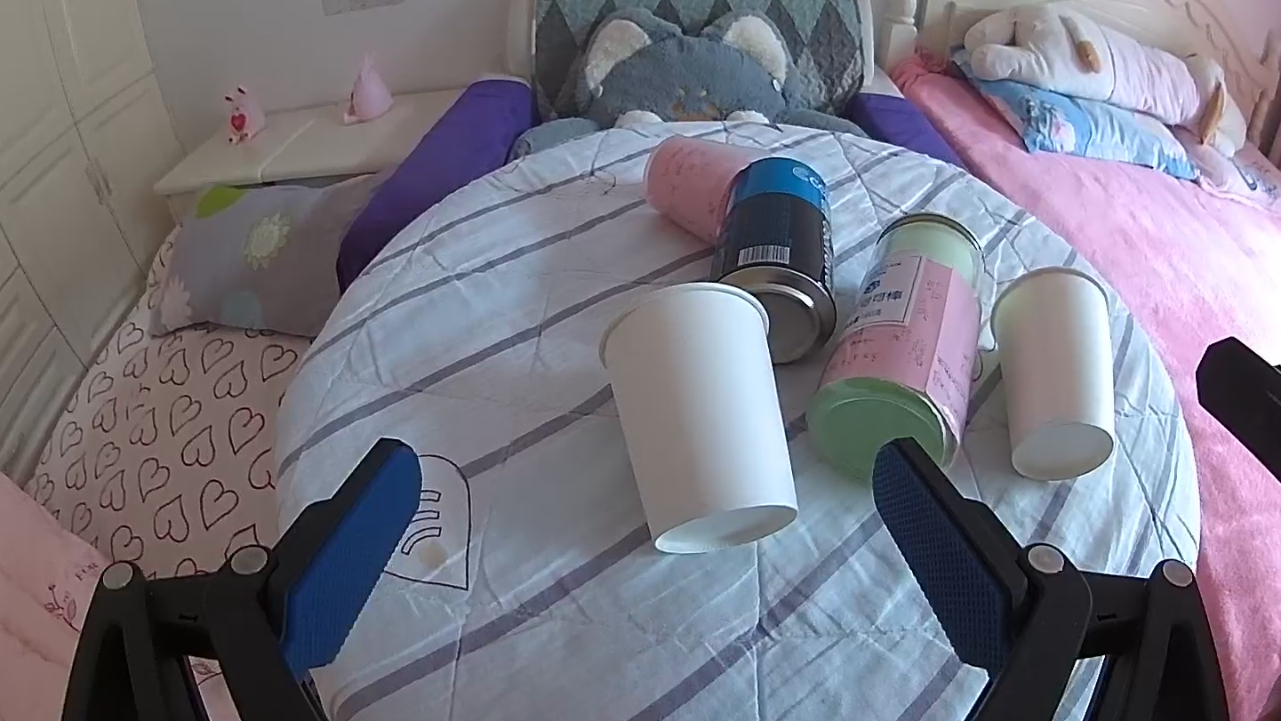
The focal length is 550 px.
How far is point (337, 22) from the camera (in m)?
1.128
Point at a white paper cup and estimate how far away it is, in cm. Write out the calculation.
Position in the image: (687, 356)
Edge pixels: (623, 430), (778, 402)
Apparent span = √((778 − 623)² + (430 − 402)²) = 158 px
Actual span ≈ 5.7 cm
Depth = focal length × actual span ÷ apparent span = 550 × 5.7 ÷ 158 = 19.8 cm
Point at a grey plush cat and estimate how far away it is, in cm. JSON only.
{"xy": [637, 70], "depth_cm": 89.0}
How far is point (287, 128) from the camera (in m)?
1.184
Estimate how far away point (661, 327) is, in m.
0.205
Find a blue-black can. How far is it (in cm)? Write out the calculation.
Position in the image: (776, 235)
Edge pixels: (713, 264), (832, 257)
Apparent span = √((832 − 713)² + (264 − 257)²) = 119 px
Actual span ≈ 5.8 cm
Depth = focal length × actual span ÷ apparent span = 550 × 5.8 ÷ 119 = 26.8 cm
